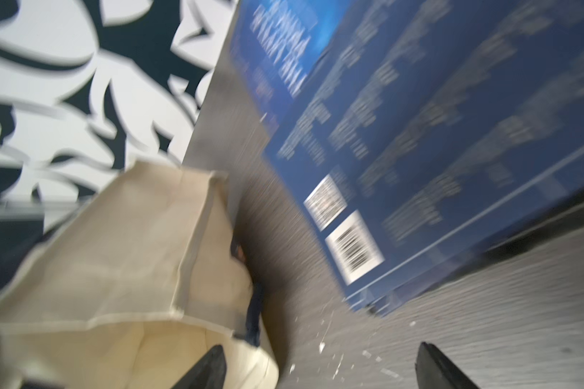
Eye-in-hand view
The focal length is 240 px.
Teleop check — nudging the hand 0.2 meters forward, would it still be short of the canvas bag at x=124, y=297? (Y/N)
N
For alignment with the canvas bag at x=124, y=297, would you move the gripper left or right?
left
